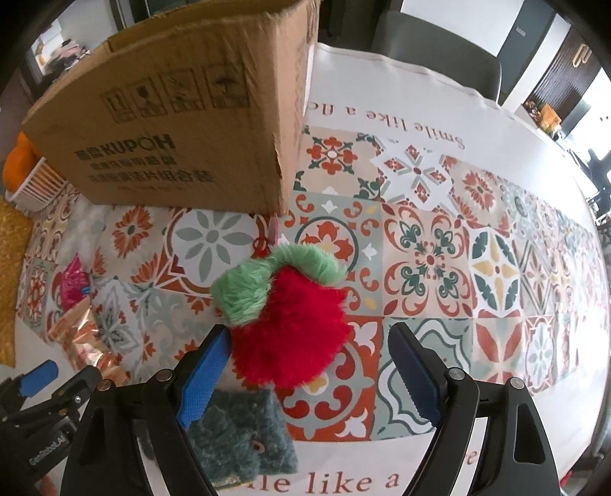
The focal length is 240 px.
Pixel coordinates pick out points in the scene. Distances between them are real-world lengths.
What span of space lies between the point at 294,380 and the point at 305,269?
0.060m

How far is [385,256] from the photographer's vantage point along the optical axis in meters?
0.182

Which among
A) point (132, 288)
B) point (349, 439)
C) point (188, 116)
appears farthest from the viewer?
point (132, 288)

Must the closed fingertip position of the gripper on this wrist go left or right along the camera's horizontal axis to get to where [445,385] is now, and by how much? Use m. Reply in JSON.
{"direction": "right", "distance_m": 0.047}

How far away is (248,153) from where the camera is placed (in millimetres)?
111

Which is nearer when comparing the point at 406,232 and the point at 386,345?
the point at 386,345

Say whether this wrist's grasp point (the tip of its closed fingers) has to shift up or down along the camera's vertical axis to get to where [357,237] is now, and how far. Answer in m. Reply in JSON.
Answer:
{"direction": "up", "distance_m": 0.056}

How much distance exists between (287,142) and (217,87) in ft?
0.201

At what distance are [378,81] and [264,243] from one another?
0.317m

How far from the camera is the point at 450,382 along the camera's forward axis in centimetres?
6.6

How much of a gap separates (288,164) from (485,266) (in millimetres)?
206

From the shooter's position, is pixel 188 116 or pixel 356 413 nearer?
pixel 188 116

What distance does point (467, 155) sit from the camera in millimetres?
235

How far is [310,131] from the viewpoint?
222 millimetres

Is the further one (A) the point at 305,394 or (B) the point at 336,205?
(B) the point at 336,205

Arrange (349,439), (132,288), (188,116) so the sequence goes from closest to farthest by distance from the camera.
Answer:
1. (188,116)
2. (349,439)
3. (132,288)

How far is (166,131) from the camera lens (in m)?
0.093

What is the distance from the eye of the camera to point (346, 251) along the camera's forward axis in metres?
0.181

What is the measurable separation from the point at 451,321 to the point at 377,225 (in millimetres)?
104

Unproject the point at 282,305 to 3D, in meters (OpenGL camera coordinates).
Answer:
(-0.012, -0.019, -0.105)

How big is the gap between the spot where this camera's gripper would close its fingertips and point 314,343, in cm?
2.0

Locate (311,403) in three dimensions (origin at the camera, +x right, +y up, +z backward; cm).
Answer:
(0.1, -9.9, -14.5)

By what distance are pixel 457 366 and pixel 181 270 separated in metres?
0.242

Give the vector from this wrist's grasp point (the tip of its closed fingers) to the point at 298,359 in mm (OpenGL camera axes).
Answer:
(-6, -11, 21)

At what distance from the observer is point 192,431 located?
11.0 centimetres

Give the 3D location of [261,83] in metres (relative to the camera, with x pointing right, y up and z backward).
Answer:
(-0.018, 0.069, -0.070)

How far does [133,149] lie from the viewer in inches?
4.06
